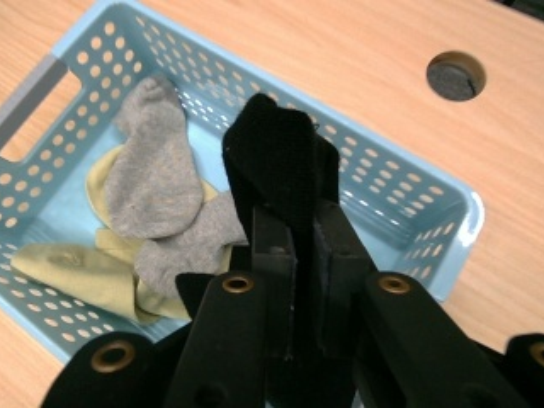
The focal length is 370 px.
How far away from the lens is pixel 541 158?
0.981ft

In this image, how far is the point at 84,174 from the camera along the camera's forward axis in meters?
0.31

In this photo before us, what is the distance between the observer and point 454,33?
1.084 ft

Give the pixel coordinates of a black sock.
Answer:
(276, 167)

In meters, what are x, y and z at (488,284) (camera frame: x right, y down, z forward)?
(0.161, 0.060, 0.278)

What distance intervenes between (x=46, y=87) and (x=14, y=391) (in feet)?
0.76

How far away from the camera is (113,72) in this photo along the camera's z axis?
0.29 metres

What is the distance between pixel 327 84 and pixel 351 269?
0.28 m

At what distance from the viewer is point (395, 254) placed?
0.933 feet

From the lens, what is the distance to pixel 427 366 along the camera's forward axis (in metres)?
0.05

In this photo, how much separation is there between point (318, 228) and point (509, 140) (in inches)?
11.35

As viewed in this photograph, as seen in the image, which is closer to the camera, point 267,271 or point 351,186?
point 267,271

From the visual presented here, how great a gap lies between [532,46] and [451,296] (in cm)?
22.9

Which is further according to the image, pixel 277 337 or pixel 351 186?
pixel 351 186

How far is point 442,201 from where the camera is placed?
23.2cm

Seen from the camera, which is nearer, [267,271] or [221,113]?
[267,271]

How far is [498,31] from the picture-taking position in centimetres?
32.8

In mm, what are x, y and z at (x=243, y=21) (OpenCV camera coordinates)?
(-27, -172, 346)

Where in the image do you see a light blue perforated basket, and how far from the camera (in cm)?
[402, 204], 27.0 cm
